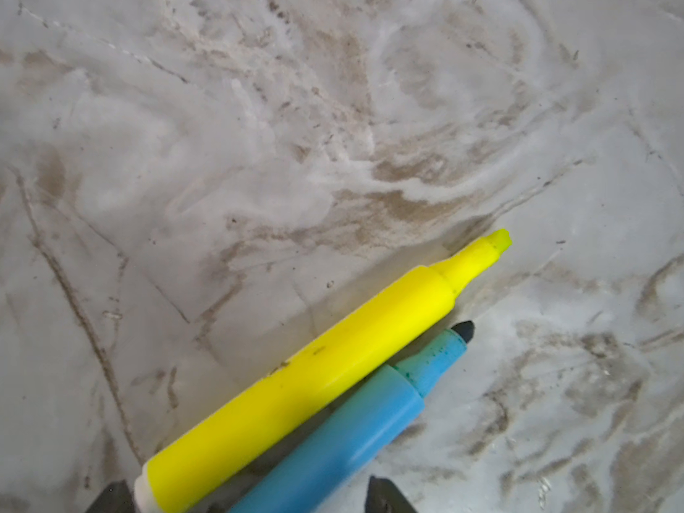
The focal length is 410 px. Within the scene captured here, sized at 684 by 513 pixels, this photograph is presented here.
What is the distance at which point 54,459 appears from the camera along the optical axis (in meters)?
0.102

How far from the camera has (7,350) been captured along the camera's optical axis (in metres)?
0.101

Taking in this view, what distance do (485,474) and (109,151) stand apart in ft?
0.471

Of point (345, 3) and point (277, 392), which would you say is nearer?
point (277, 392)

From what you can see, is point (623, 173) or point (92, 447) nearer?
point (92, 447)

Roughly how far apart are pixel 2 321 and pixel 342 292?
0.327 ft

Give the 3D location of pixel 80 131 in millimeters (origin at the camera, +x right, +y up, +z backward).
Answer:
(-79, 35, -113)

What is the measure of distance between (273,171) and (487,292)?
74 mm

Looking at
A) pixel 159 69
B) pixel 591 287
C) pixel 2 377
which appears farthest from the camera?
pixel 591 287

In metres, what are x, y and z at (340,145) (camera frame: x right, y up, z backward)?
(-0.002, 0.032, -0.133)

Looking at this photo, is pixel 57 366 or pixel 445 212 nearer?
pixel 57 366

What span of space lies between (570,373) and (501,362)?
0.85 inches

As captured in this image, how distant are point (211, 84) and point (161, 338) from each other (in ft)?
0.244

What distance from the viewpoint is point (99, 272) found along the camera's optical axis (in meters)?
0.110

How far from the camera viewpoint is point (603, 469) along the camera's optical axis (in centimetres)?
14.2

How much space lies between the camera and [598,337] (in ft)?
0.481

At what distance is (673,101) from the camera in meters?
0.163

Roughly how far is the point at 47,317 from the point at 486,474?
0.444 feet

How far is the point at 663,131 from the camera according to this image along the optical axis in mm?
160

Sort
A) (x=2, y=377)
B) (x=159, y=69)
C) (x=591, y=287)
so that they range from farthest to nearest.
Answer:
(x=591, y=287) → (x=159, y=69) → (x=2, y=377)

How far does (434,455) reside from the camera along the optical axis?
0.425 feet

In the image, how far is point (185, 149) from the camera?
12.0 centimetres

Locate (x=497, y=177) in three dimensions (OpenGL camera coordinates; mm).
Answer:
(46, 23, -145)
